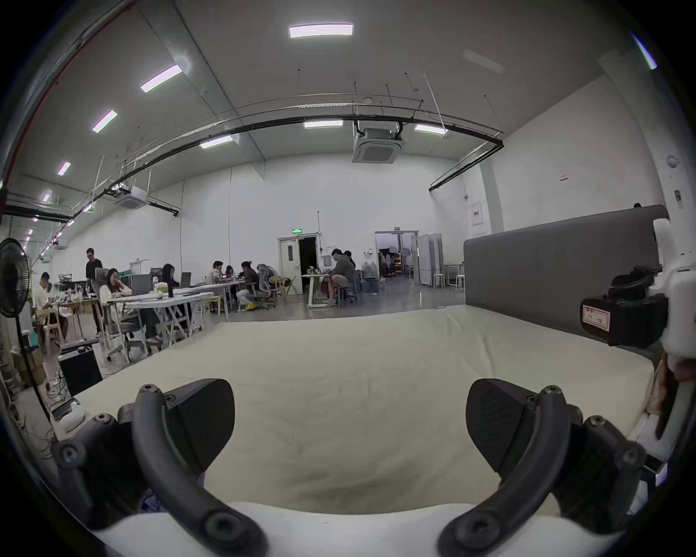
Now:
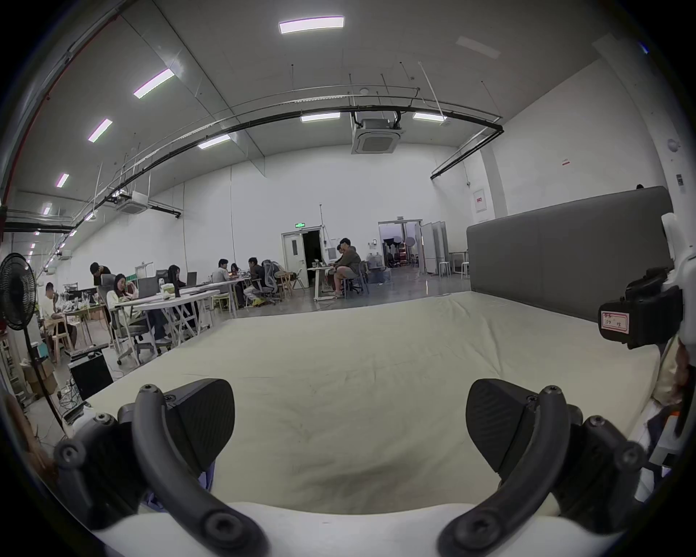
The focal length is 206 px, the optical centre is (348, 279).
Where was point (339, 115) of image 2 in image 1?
[342, 123]
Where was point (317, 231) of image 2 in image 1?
[313, 237]
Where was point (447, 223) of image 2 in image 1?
[443, 236]
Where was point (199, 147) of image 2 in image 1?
[201, 146]
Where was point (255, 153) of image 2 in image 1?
[256, 156]
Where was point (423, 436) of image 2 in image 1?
[418, 449]
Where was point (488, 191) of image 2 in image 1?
[486, 205]
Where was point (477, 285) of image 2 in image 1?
[472, 299]
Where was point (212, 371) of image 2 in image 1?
[208, 373]
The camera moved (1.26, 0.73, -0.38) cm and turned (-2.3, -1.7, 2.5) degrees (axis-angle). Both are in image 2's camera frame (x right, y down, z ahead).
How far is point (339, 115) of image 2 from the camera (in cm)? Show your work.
Same point in image 1: (342, 123)
Lens distortion: too large to triangulate
Depth by eye: about 491.1 cm
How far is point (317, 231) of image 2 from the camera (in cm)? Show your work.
Same point in image 1: (313, 237)
Lens distortion: small
Without the rotation = (313, 237) rotated by (2.3, 1.7, -2.5) degrees = (317, 230)
Parallax in y = 230 - 231 = -1 px, too small to triangulate
Depth by eye: about 715.6 cm
